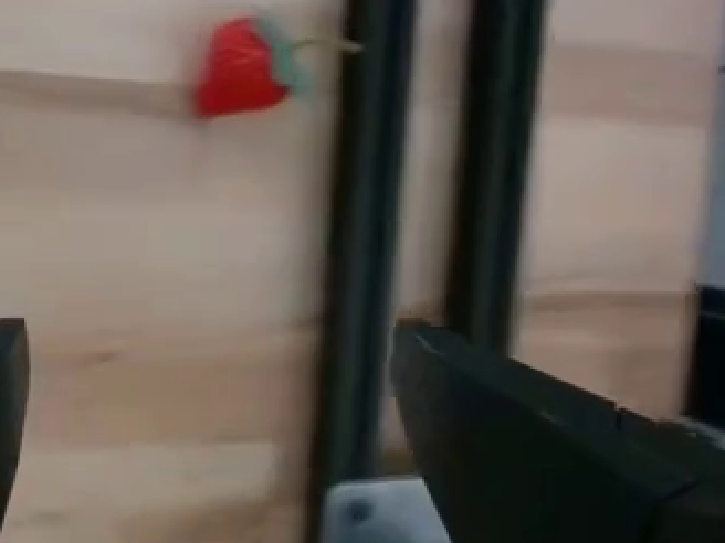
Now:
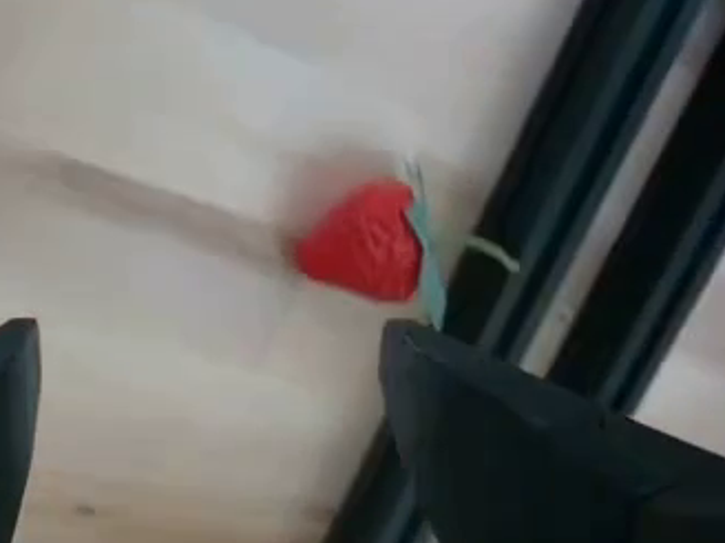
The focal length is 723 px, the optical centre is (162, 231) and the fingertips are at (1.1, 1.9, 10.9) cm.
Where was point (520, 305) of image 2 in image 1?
[386, 93]
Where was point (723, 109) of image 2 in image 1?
out of view
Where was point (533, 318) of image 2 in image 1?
[400, 99]
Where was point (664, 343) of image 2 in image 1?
[529, 100]
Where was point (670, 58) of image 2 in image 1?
out of view
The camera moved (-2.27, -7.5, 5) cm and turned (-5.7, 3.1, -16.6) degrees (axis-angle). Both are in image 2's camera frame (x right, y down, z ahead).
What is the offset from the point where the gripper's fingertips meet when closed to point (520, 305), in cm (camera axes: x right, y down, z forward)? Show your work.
Same point in image 1: (386, 93)
Lens distortion: small
Without the rotation = (386, 93) rotated by (5.7, -3.1, 16.6) degrees = (389, 86)
Shift in y = 86 - 305 = -219 px
Pixels from centre = 86 - 231 = -145 px
Depth = (focal length * move down - pixels from centre * move ahead) / shift = (723 * (-7.5) - (-145) * 5) / (-219) = (-5422.5 - (-725)) / (-219) = -4697.5 / (-219) = 21.4 cm
Right of the camera = (x - centre x) * depth / focal length = (520 - 162) * 21.4 / 723 = 10.6 cm
Down from the camera = (y - centre y) * depth / focal length = (305 - 231) * 21.4 / 723 = 2.2 cm
From the fingertips = (right, down, depth) - fingertips = (10.6, 2.2, 21.4) - (1.1, 1.9, 10.9) = (9.5, 0.3, 10.5) cm
Between the fingers? no
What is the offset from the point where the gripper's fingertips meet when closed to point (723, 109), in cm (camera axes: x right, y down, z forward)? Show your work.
Same point in image 1: out of view, so can't triangulate
Depth ≈ 21.6 cm
Right of the camera ≈ 17.0 cm
Down from the camera ≈ -3.7 cm
From the fingertips = (right, down, depth) - fingertips = (17.0, -3.7, 21.6) - (1.1, 1.9, 10.9) = (15.9, -5.6, 10.7) cm
Between the fingers? no
